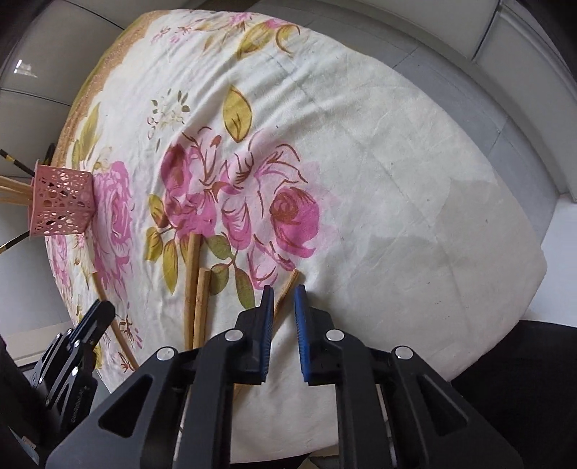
1. For this image, determine the depth of the thin chopstick at [291, 280]. (Unit: metres) Just the number.
0.131
2. What's the distance between the thin chopstick at [291, 280] and the cloth at [397, 162], in metres? Just the number.
0.092
3. Estimate how far from the lens the cloth at [397, 162] is. (Unit: metres) Just the number.
0.108
4. which is deeper the point at [122, 215] or the point at [274, 391]
point at [122, 215]
5. Do you think the point at [192, 264] or the point at [445, 370] is closer to the camera?
point at [445, 370]
6. I want to know how far the point at [405, 165] is from the point at [122, 215]. (Unit: metres) Just the number.
0.254
7. Tell me the distance from the camera to the point at [255, 124]. (Unit: metres) Just the number.
0.136
8. Give the depth of the point at [392, 324] relative to the camera. (Unit: metres) Just the number.
0.112
